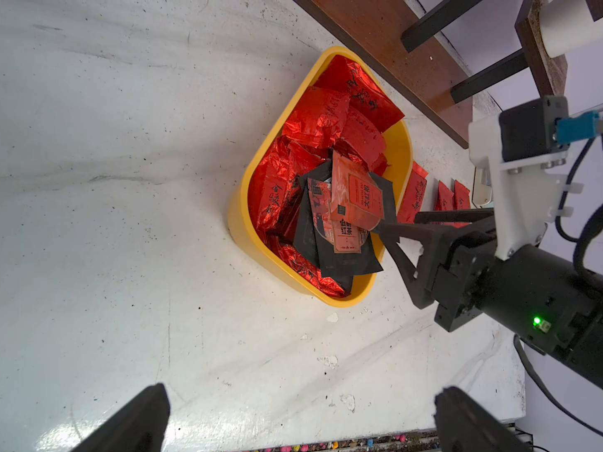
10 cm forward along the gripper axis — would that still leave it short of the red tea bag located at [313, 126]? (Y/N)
Y
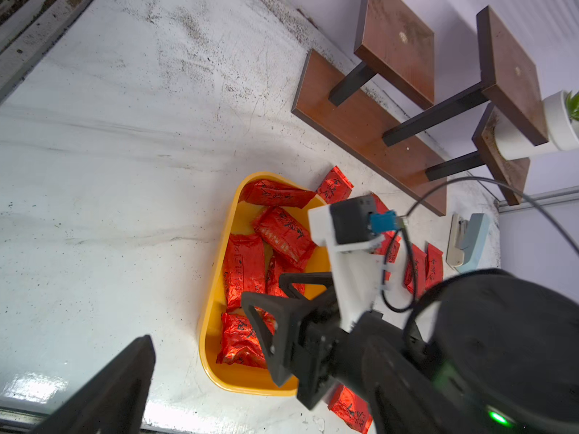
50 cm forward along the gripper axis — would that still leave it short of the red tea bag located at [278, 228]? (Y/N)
N
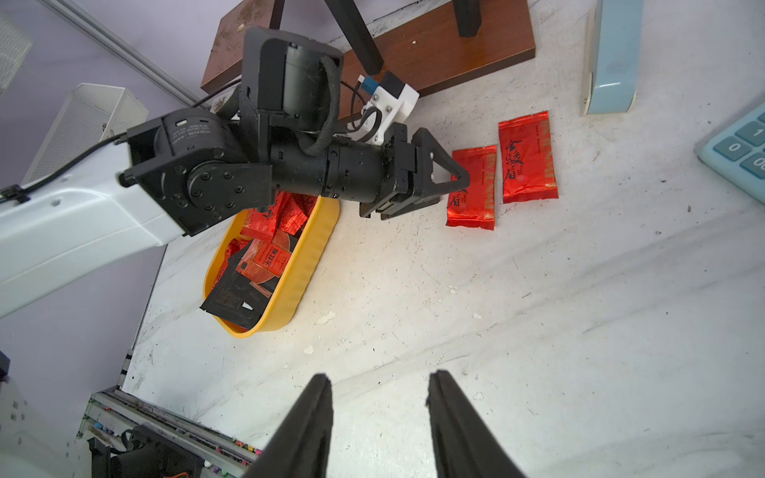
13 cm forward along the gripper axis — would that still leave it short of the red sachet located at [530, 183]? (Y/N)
Y
